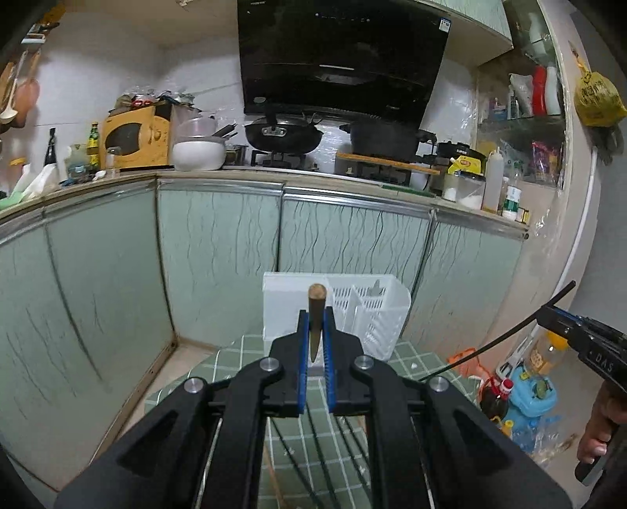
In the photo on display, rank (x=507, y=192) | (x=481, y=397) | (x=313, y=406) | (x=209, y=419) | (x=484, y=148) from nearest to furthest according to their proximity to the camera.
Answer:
1. (x=209, y=419)
2. (x=313, y=406)
3. (x=481, y=397)
4. (x=507, y=192)
5. (x=484, y=148)

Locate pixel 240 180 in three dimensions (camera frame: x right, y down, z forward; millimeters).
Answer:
(-214, -231, 656)

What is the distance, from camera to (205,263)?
0.762m

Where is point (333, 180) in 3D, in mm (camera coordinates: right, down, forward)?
(58, -228, 667)

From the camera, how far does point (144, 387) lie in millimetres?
649

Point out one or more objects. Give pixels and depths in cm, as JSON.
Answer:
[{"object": "slim brown wooden chopstick", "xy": [316, 309], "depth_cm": 10.8}, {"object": "white perforated plastic utensil holder", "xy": [365, 309], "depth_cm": 36.5}]

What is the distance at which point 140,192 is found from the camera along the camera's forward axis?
601 millimetres

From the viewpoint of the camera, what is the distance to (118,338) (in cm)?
54.1

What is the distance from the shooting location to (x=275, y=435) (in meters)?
0.291

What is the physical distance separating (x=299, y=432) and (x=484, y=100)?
159.8 centimetres

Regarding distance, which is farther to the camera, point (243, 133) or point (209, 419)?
point (243, 133)

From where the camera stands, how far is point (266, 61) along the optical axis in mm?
800

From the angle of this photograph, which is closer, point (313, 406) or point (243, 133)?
point (313, 406)

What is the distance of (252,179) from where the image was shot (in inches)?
25.77

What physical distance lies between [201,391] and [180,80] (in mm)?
1648

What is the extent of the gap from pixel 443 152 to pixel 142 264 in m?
1.302

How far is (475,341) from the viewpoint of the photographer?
0.809m

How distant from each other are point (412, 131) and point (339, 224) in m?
0.498
